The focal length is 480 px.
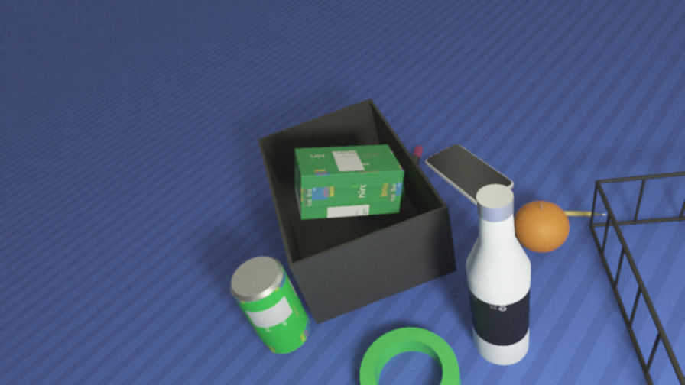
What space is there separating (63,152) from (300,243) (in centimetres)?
79.4

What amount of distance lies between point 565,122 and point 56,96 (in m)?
1.468

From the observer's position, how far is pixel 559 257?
618mm

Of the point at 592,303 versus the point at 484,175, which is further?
the point at 484,175

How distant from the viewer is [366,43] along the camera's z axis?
1247mm

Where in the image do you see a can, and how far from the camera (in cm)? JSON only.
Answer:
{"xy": [271, 304], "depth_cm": 54.2}

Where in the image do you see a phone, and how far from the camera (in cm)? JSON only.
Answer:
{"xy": [465, 171], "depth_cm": 77.2}

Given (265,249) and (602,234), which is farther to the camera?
(265,249)

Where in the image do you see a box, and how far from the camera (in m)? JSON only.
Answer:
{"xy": [347, 181], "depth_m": 0.582}

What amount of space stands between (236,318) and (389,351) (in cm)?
23.2

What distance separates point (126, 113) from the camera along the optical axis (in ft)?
4.193

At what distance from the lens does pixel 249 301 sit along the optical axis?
532 millimetres

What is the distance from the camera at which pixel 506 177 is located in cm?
73.9

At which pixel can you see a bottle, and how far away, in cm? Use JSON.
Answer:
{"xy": [498, 280], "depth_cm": 43.9}

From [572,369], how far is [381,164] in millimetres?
313

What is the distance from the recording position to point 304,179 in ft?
1.866

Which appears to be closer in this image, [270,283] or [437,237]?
[270,283]

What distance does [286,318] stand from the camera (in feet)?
1.863

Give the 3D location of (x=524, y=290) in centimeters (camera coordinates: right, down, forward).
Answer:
(17.4, 9.4, 45.4)

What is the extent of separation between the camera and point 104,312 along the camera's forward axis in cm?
74.0

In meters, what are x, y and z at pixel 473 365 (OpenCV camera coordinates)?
(0.148, 0.196, 0.539)
